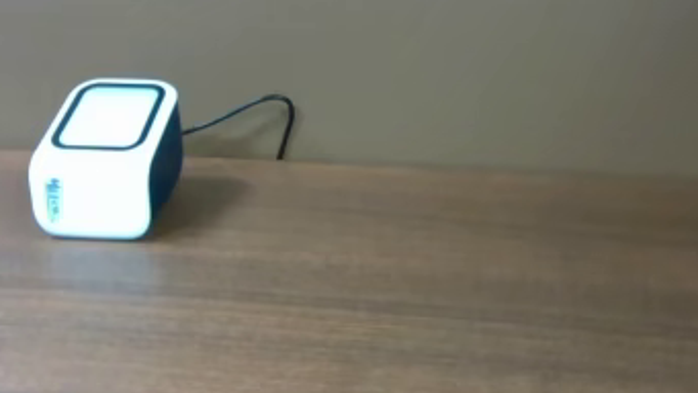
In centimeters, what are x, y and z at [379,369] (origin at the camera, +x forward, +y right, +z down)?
(36.6, 1.7, 9.7)

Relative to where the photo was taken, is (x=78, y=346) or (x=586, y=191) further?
(x=586, y=191)

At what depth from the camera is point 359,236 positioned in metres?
0.50

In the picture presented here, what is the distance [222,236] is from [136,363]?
14.7 cm

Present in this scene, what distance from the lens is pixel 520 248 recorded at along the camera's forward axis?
0.48 metres

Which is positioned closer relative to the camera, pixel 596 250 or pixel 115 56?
pixel 596 250

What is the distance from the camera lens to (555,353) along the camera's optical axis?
374mm

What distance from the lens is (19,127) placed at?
65.9cm

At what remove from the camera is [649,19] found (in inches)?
21.47

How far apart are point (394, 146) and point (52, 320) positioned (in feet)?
1.08

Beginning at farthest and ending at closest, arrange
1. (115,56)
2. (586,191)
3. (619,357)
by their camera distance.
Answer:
(115,56) > (586,191) > (619,357)

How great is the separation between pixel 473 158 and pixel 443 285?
208 millimetres

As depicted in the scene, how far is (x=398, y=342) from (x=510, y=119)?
0.938ft

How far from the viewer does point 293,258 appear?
1.551 ft

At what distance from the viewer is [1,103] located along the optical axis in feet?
2.13

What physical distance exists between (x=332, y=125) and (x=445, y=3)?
149 millimetres

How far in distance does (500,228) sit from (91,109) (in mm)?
329

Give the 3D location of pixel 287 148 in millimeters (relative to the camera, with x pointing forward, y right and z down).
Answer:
(634, -57, -45)

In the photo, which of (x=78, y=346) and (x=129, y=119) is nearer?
(x=78, y=346)

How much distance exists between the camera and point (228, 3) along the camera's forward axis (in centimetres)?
58.3

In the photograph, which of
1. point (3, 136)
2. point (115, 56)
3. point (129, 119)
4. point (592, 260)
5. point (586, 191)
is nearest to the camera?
point (592, 260)

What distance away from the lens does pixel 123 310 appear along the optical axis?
1.383ft

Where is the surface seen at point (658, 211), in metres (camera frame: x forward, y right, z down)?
(0.532, 0.255, 0.013)
